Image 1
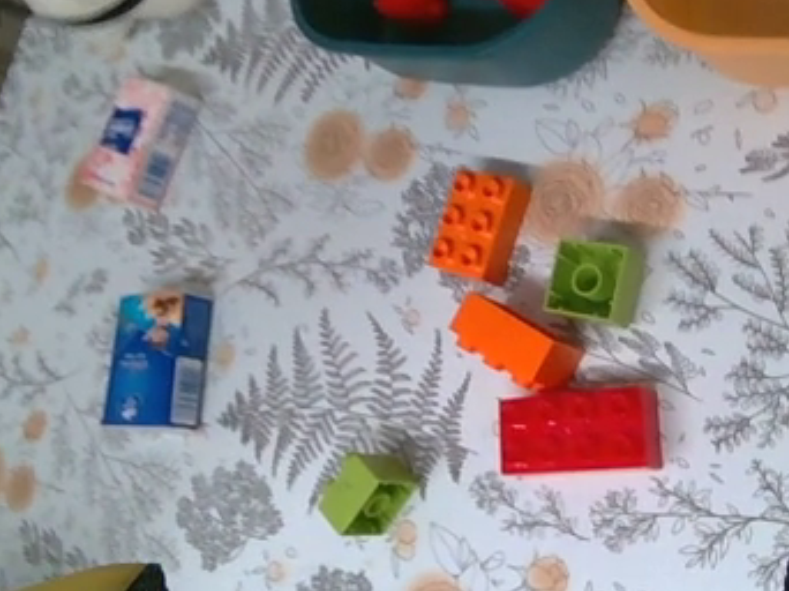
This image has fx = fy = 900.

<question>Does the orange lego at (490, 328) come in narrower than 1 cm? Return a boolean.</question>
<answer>False</answer>
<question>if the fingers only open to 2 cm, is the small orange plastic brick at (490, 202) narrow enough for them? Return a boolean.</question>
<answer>False</answer>
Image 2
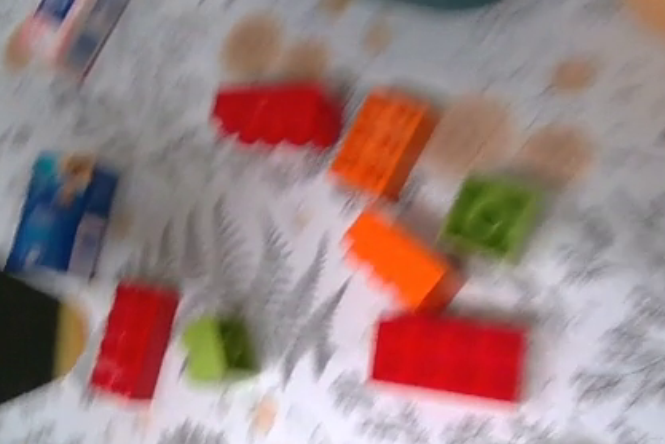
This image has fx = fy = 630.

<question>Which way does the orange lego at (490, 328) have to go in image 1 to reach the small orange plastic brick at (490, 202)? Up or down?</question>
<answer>Up</answer>
